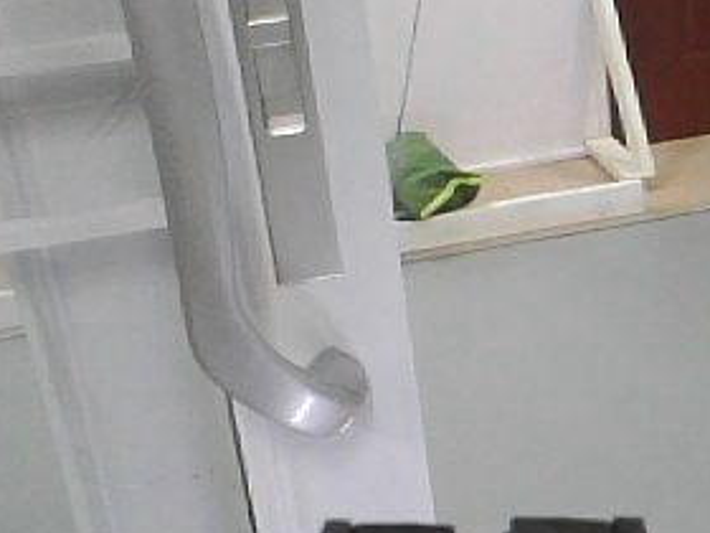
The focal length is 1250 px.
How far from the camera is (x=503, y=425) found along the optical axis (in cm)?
209.5

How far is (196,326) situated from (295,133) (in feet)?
0.30

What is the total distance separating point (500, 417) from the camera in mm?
2125

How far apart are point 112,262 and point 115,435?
0.08 meters

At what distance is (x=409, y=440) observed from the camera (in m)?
0.56

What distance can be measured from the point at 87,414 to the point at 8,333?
0.153 ft

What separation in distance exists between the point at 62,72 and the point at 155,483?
180 millimetres

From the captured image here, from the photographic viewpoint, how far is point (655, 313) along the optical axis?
241.9cm

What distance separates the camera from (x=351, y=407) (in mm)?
519

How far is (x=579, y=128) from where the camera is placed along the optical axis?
11.188 ft

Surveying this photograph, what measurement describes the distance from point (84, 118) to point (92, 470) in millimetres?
155

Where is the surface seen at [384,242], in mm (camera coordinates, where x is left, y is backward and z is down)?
(-12, -523, -10)

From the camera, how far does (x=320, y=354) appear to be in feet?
1.75

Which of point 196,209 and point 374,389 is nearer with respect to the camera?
point 196,209

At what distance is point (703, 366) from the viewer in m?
2.18

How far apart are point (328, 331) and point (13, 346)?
126mm

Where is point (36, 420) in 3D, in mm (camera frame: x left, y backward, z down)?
(131, -539, 64)

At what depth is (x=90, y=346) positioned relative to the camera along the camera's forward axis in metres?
0.53

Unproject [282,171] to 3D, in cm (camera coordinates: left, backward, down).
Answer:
(2.9, -50.5, -3.8)
